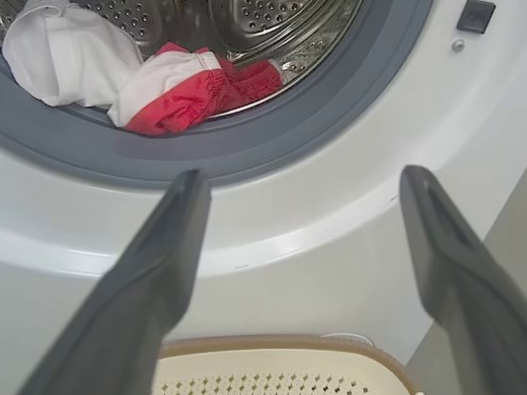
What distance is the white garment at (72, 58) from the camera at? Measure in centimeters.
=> 36.1
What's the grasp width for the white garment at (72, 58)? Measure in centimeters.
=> 9.0
